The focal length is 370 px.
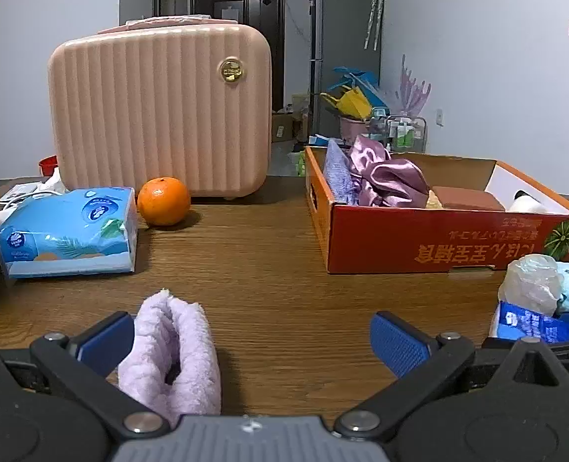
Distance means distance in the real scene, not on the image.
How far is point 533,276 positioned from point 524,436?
26.0 centimetres

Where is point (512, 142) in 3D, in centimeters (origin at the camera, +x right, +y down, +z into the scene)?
(85.9, -32.3, 117.2)

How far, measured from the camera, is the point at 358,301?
0.311 meters

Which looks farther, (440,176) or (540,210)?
(440,176)

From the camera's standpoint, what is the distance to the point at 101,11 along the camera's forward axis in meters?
2.062

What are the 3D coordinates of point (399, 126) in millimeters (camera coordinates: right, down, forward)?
(634, -565, 1898)

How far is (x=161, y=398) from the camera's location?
15.3 centimetres

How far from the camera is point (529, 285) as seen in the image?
0.831ft

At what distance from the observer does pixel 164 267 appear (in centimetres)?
34.5

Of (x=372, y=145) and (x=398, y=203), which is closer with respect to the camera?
(x=398, y=203)

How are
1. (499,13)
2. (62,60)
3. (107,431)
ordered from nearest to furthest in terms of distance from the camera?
(107,431) < (62,60) < (499,13)

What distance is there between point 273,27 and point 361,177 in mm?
4525

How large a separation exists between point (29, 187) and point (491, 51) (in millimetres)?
1609

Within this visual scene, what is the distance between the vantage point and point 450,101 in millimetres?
1655

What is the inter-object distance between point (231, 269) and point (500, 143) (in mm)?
1333

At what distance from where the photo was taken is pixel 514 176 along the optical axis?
48.7 cm

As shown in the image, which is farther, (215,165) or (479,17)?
(479,17)

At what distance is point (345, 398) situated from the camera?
0.217 metres

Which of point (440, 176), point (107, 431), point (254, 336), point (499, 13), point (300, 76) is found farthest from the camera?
point (300, 76)

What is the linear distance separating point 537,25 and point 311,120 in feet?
7.870

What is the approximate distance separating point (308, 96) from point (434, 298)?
14.325 ft

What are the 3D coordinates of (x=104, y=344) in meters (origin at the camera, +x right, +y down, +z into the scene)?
(-0.057, 0.037, 0.105)

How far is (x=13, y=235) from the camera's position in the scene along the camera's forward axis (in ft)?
0.901
